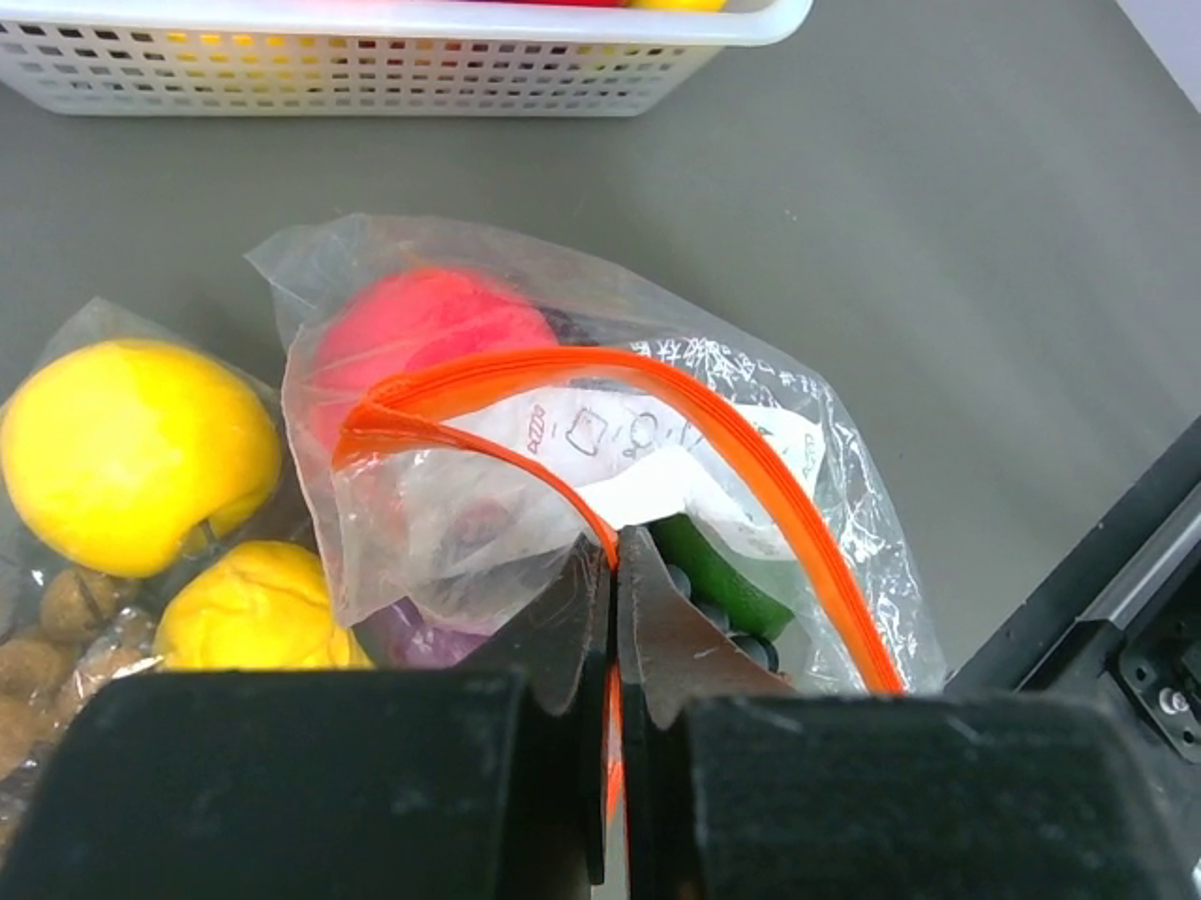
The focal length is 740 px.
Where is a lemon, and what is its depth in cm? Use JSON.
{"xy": [122, 452], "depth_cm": 22.0}
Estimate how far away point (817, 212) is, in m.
0.402
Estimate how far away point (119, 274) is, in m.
0.298
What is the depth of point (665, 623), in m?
0.094
